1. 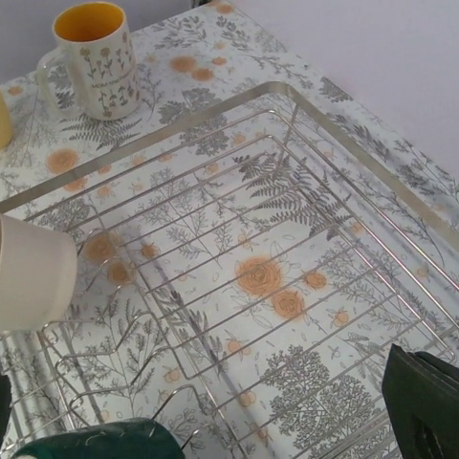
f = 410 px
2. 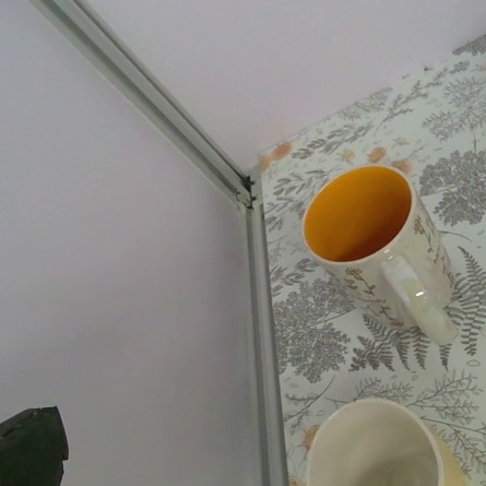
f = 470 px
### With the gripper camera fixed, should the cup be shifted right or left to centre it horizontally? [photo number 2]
left

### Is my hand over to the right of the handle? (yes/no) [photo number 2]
no

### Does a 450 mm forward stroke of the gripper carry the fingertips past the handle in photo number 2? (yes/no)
yes

